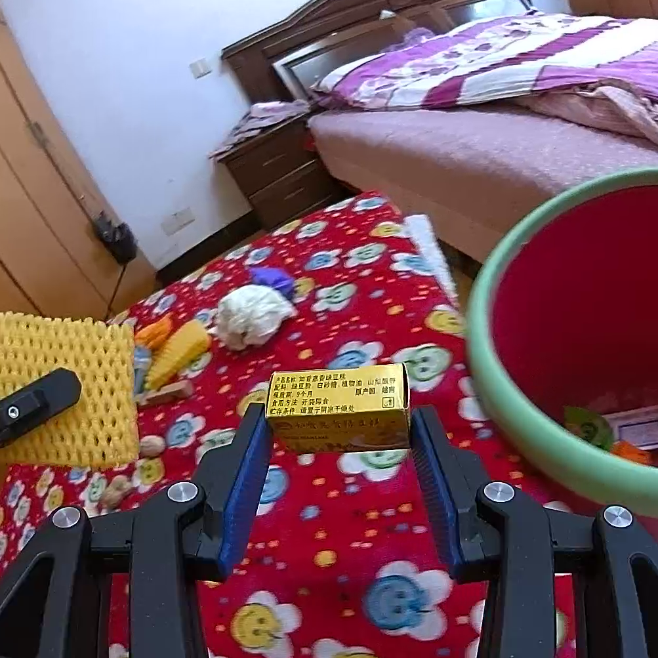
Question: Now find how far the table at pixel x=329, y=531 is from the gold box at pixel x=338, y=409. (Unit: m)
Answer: 0.114 m.

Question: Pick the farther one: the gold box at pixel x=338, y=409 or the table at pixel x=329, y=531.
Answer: The table.

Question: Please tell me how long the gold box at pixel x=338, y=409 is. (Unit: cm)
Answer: 4.0 cm.

